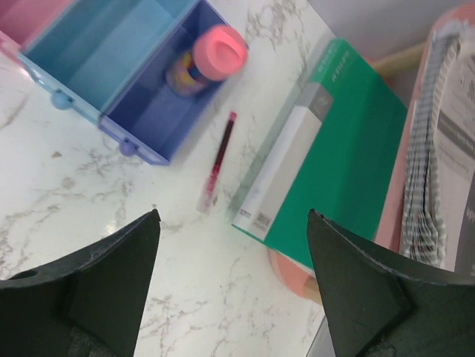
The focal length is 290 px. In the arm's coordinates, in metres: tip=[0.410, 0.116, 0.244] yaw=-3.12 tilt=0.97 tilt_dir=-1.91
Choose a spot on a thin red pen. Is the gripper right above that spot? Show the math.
Thin red pen: at (205, 204)
Spot straight below the gripper: (149, 199)
Offset right in the image ≈ 0.072 m
Offset up in the image ≈ -0.008 m
Image right, in the arm's axes = (cos(yaw), sin(yaw)) = (cos(-3.12), sin(-3.12)) = (-1.000, -0.022)
Image up, in the arm's axes = (-sin(yaw), cos(yaw)) = (0.022, -1.000)
Move = offset right * image right + offset up * image up = 0.072 * (-1.000, -0.022) + (-0.008) * (0.022, -1.000) = (-0.072, 0.006) m
Target = tip + move = (0.410, 0.116) + (-0.072, 0.006) = (0.338, 0.122) m
Length of the move = sqrt((-0.072)^2 + 0.006^2) = 0.072 m
Lined up (within 0.02 m)? 0.072 >= 0.02, so no
